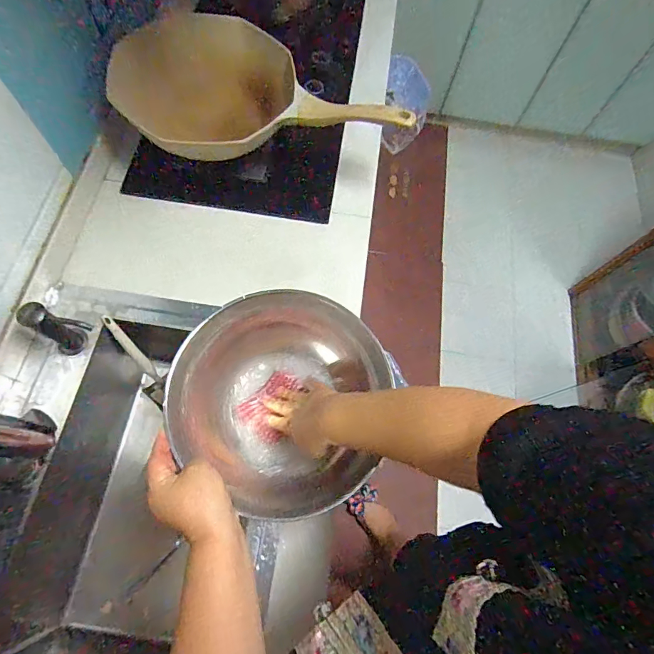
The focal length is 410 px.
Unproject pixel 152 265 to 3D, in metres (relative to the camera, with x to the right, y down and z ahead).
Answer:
(-0.346, -0.122, 0.803)

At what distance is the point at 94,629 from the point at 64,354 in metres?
0.45

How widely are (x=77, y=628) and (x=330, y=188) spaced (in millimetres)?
871

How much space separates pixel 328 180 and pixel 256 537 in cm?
64.2

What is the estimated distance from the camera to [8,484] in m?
0.57

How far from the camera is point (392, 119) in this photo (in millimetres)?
681

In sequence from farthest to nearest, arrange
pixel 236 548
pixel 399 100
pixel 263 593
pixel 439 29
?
1. pixel 439 29
2. pixel 399 100
3. pixel 263 593
4. pixel 236 548

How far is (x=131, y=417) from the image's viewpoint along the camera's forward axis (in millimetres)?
812

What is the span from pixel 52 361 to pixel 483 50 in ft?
5.98

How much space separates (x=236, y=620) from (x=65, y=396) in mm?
460

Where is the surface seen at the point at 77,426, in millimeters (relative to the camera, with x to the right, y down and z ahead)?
(-454, 181, 738)

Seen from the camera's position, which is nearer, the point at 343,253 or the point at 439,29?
the point at 343,253

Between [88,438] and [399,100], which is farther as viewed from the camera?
[399,100]

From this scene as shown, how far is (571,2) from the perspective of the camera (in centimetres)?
146.0

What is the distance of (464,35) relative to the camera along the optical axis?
1.57 m

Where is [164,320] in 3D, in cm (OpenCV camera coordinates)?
(-28.9, -1.1, 72.0)

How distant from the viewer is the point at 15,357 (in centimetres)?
65.6

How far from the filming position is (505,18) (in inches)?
60.73

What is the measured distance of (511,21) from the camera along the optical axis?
60.57 inches

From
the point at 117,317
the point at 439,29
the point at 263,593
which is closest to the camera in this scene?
the point at 263,593

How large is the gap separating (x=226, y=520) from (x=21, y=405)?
1.432 feet

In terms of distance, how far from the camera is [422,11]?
158.0 centimetres

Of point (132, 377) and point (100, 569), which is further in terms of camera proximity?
point (132, 377)
